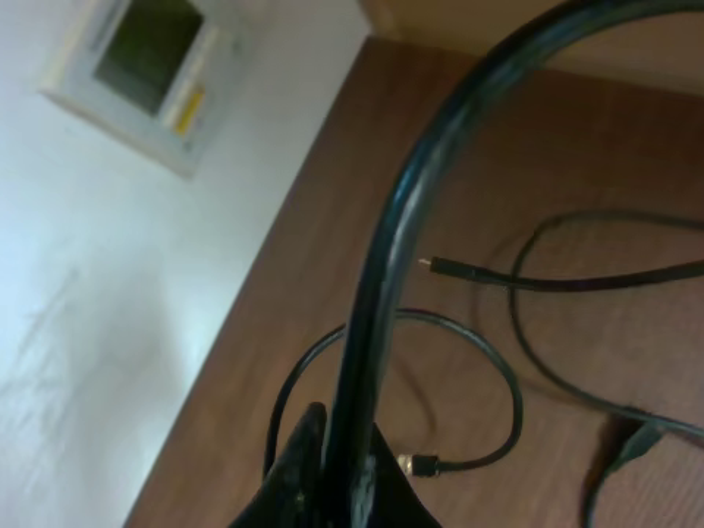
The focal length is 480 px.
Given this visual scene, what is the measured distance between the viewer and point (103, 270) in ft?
1.166

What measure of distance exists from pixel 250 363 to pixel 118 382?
122 millimetres

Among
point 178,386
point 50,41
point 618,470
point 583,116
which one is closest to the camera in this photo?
point 50,41

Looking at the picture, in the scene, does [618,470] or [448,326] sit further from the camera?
[448,326]

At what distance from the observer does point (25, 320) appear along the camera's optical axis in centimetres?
31.8

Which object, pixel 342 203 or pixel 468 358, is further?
pixel 342 203

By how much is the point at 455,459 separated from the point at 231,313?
263mm

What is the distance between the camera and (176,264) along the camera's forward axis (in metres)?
0.414

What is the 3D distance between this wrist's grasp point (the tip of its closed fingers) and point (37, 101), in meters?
0.289

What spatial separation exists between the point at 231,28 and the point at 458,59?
231mm

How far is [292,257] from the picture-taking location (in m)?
0.490

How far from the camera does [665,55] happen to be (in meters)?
0.369

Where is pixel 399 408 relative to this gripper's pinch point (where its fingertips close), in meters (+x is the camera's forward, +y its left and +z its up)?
(0.316, -0.043, -0.090)

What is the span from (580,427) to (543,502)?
6.1 cm

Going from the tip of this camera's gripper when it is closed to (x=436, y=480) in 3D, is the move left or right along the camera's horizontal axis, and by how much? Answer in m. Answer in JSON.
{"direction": "right", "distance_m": 0.070}

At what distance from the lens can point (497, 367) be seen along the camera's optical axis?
0.389m

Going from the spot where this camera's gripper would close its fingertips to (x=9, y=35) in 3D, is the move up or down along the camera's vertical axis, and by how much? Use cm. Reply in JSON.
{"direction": "up", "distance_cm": 15.9}

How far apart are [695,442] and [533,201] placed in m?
0.210

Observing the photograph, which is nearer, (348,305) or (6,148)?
(6,148)

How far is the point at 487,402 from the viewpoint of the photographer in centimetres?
38.5

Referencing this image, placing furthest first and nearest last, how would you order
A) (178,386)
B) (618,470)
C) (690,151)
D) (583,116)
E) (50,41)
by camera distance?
1. (178,386)
2. (583,116)
3. (690,151)
4. (618,470)
5. (50,41)

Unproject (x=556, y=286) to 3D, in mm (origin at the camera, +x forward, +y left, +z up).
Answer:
(388, -165, -18)

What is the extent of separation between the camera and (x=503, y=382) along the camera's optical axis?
1.263 feet

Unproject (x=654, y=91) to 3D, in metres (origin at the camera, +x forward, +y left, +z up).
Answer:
(0.398, -0.252, 0.143)

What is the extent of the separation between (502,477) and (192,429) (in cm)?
30.2

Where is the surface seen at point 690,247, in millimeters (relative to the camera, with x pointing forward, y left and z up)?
(360, -253, 13)

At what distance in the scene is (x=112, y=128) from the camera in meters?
0.314
